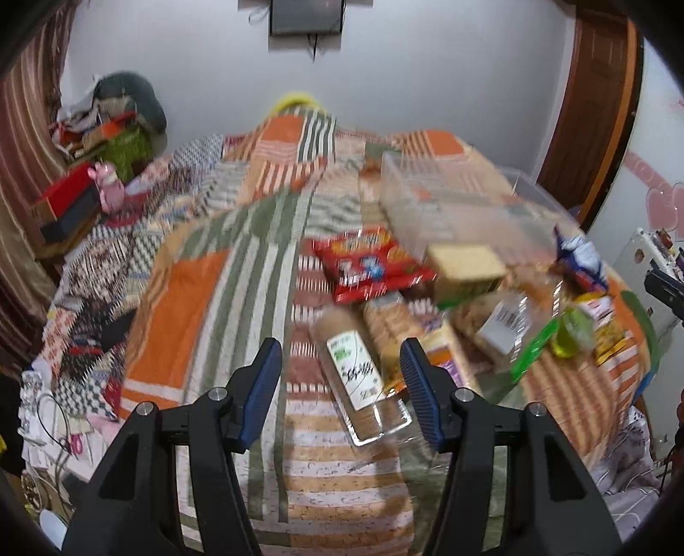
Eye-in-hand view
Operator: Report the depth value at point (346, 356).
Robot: About 189 millimetres from the camera.
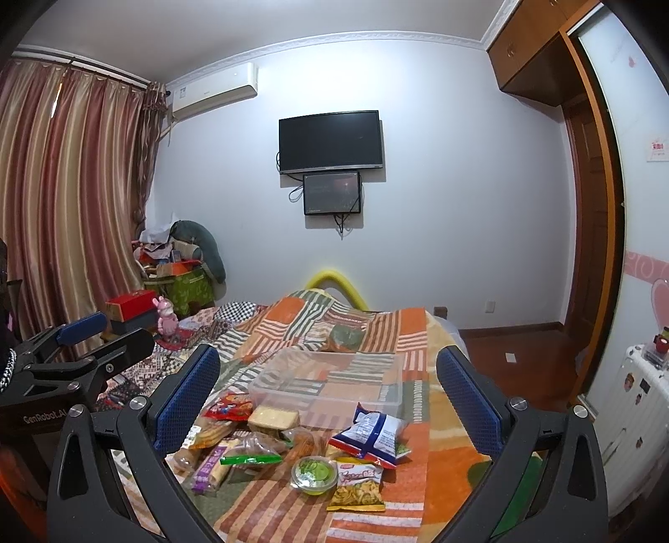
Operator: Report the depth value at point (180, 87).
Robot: About 1651 millimetres from the camera.
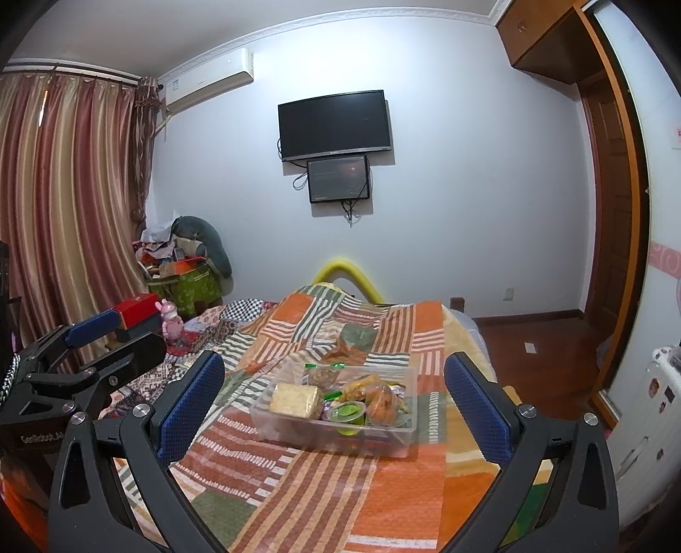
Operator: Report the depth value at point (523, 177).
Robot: About 1400 millimetres from the camera.
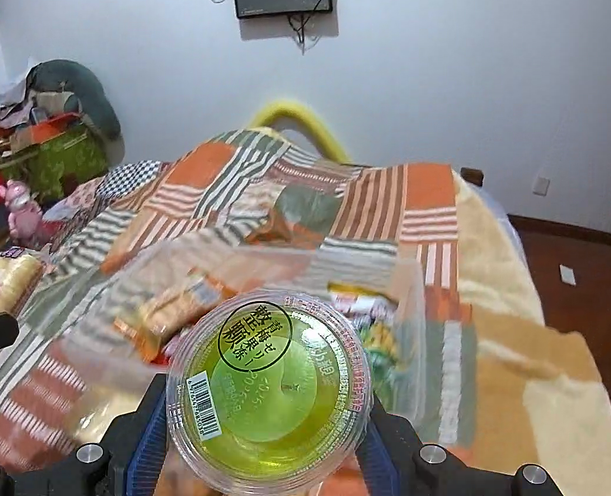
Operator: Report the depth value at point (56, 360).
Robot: About 312 millimetres from the camera.
